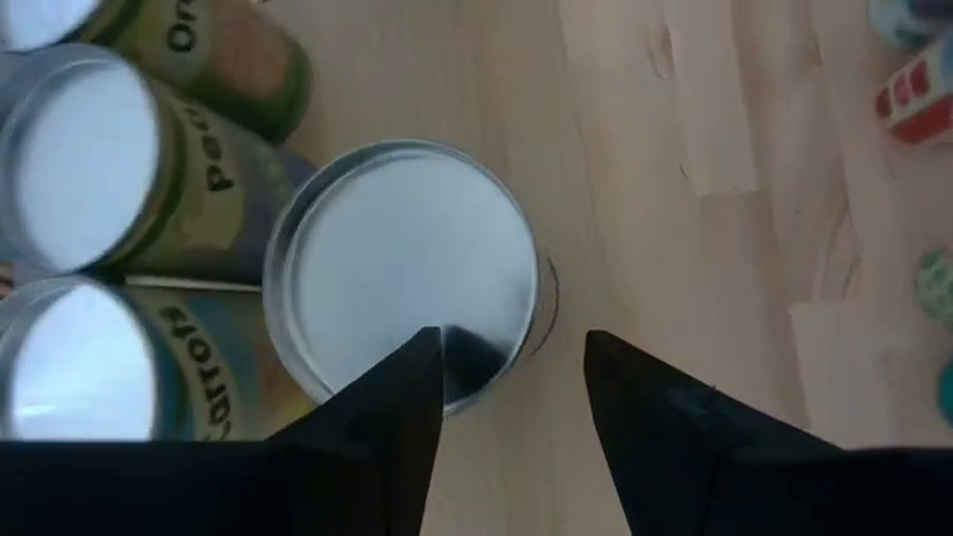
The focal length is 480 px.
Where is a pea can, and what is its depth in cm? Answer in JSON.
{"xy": [146, 191], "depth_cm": 13.0}
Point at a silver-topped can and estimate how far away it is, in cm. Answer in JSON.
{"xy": [137, 364], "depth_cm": 12.7}
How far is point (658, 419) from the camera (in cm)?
7.4
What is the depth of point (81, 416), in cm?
13.2
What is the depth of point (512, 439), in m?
0.198
